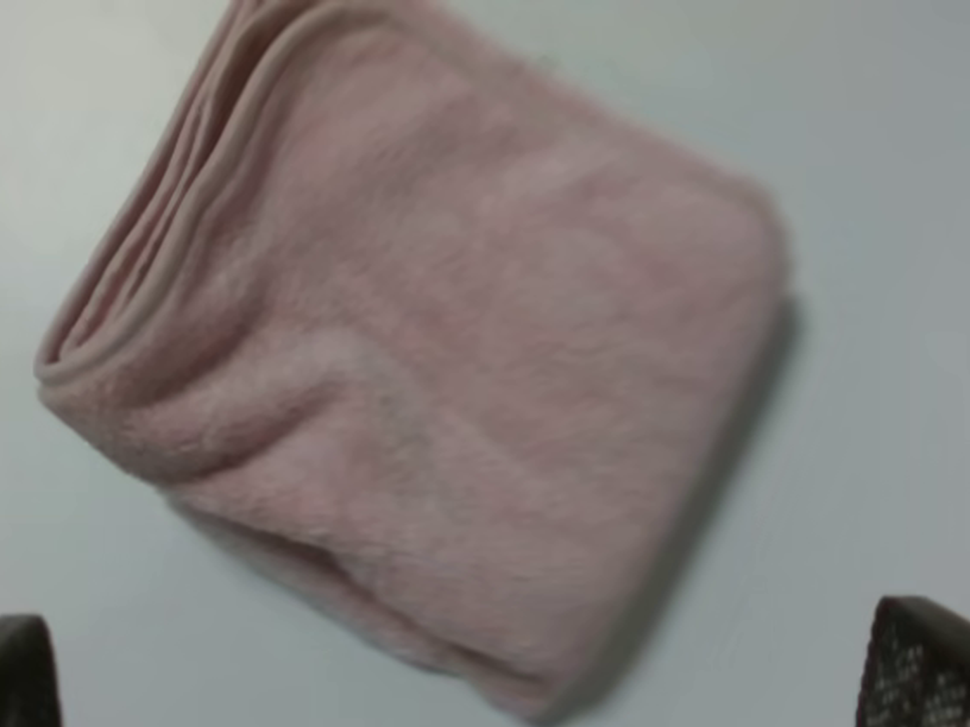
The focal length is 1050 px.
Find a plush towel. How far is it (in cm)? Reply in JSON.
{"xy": [422, 323], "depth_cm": 32.5}
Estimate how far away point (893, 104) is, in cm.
37.2
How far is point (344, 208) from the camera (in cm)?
33.0
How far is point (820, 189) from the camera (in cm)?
36.9
